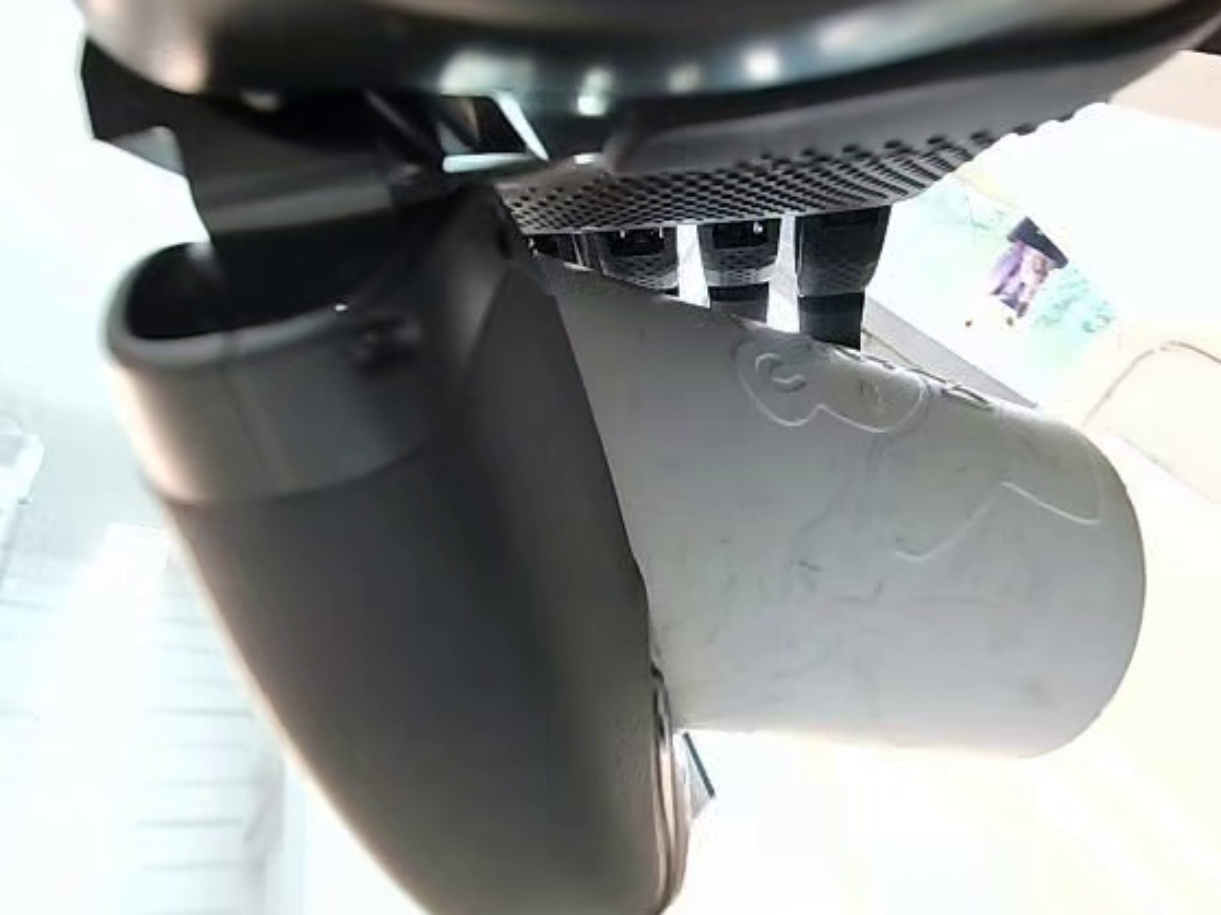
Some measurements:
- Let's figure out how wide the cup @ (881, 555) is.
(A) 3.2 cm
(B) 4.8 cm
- B
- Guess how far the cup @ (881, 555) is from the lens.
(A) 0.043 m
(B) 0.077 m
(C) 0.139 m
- B
